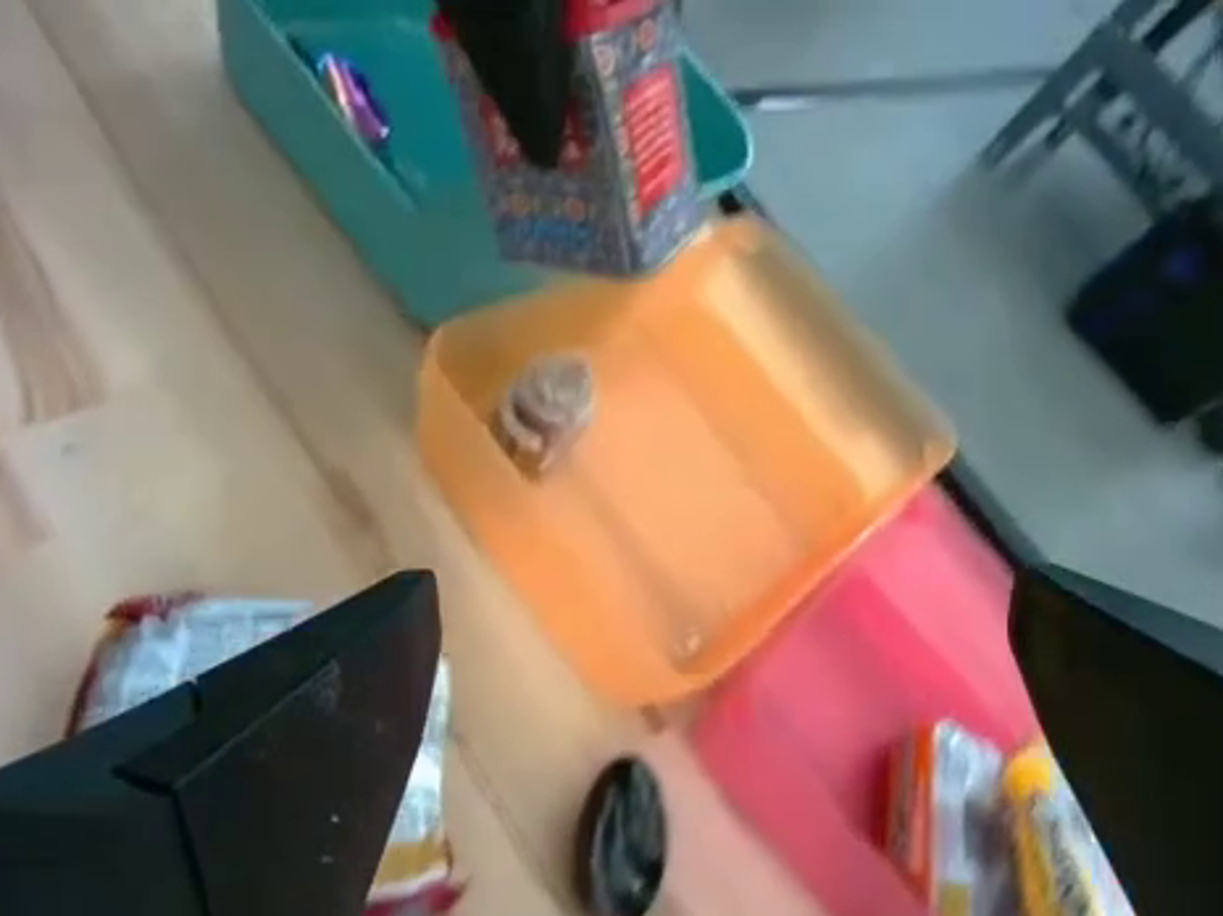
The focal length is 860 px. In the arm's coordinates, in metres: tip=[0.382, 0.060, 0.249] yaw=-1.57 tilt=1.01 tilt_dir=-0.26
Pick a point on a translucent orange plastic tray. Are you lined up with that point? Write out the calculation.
Translucent orange plastic tray: pixel (761, 443)
Where the gripper would land if lowered straight down: (430, 881)
Error right in the image ≈ 0.162 m
Error up in the image ≈ 0.254 m
Image right, in the arm's axes = (cos(yaw), sin(yaw)) = (cos(-1.57), sin(-1.57)) = (0.001, -1.000)
Image up, in the arm's axes = (-sin(yaw), cos(yaw)) = (1.000, 0.001)
Move = error right · image right + error up · image up = 0.162 · (0.001, -1.000) + 0.254 · (1.000, 0.001) = (0.254, -0.162) m
New position = tip + move = (0.382, 0.060) + (0.254, -0.162) = (0.636, -0.102) m
Distance to move = √(0.254² + (-0.162)²) = 0.301 m
Lined up (within 0.02 m)? 0.301 ≥ 0.02, so no
